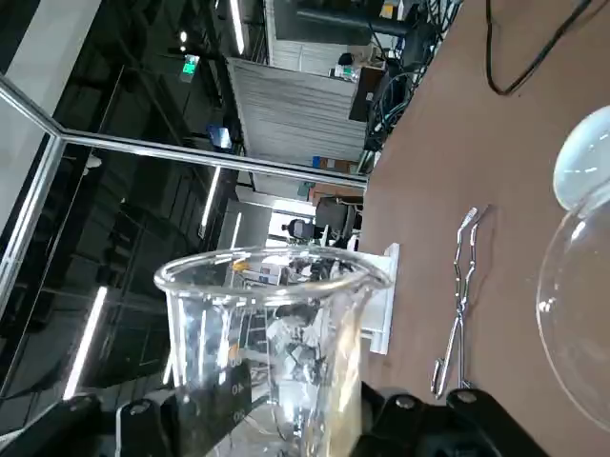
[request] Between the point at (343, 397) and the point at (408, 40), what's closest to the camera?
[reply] The point at (343, 397)
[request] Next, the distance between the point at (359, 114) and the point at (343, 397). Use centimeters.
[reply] Approx. 128.3 centimetres
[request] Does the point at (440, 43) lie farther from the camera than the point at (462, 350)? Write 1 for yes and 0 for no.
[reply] 1
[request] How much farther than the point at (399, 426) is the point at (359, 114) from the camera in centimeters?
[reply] Approx. 119.7 centimetres
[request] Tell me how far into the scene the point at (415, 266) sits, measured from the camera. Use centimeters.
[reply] Approx. 62.5 centimetres
